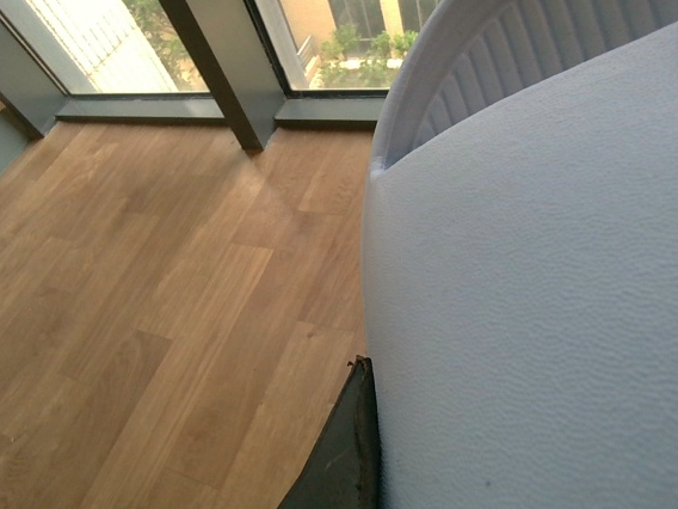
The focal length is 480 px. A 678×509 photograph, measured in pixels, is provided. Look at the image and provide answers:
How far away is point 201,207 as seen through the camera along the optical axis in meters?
1.214

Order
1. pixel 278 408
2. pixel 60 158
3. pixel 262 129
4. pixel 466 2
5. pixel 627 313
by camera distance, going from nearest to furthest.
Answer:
1. pixel 627 313
2. pixel 466 2
3. pixel 278 408
4. pixel 262 129
5. pixel 60 158

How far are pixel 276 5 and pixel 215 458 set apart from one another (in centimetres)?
107.9

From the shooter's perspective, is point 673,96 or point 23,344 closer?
point 673,96

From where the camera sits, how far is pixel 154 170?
1390 mm

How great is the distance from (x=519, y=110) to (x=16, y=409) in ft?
3.782

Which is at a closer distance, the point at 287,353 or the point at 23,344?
the point at 287,353

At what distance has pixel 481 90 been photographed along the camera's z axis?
0.102m

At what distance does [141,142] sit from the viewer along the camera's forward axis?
1524 millimetres

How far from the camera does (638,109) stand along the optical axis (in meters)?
0.062

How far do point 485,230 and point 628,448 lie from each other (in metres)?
0.032

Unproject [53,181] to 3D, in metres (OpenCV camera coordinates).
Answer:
(-0.907, -0.233, 1.502)

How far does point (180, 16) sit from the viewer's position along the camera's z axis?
41.64 inches

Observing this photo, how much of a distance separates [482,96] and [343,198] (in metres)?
1.002

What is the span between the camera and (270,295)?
95.8 cm

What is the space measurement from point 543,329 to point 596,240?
1.3 centimetres

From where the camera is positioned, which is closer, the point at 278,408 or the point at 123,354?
the point at 278,408

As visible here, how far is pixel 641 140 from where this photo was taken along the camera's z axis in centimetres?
6.1

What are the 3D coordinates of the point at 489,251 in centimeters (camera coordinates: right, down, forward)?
(2.1, 0.0, 6.8)

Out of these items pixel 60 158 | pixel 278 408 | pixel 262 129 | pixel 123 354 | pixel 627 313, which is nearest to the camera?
pixel 627 313

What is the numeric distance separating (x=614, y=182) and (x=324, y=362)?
0.784 metres

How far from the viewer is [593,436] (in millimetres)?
57

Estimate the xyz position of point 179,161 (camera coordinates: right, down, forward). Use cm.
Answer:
(-46.3, -26.8, 138.5)
